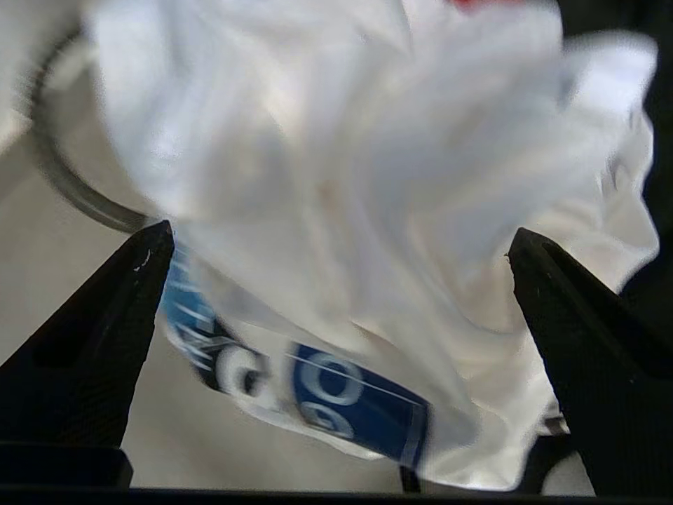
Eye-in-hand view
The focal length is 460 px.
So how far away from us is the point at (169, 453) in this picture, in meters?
Somewhere near 0.635 meters.
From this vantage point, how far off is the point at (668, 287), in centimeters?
Looks like 24.6 centimeters.
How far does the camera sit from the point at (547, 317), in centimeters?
Approximately 11.4 centimeters.
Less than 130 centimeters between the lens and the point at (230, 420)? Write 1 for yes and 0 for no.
1
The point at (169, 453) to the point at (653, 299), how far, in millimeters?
They're about 621 millimeters apart.
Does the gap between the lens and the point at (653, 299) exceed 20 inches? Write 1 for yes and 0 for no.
0
